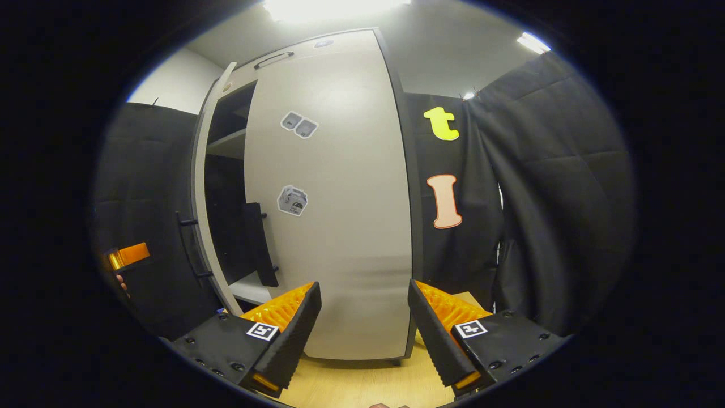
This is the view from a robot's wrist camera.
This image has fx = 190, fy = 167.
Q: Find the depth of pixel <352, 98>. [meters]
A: 0.225 m
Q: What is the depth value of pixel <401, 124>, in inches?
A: 8.9 in
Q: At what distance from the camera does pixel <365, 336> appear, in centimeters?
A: 26.4 cm
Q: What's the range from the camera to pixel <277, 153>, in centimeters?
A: 23.7 cm
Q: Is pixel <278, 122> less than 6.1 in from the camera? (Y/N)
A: N
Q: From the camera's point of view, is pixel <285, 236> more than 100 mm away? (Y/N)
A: Y
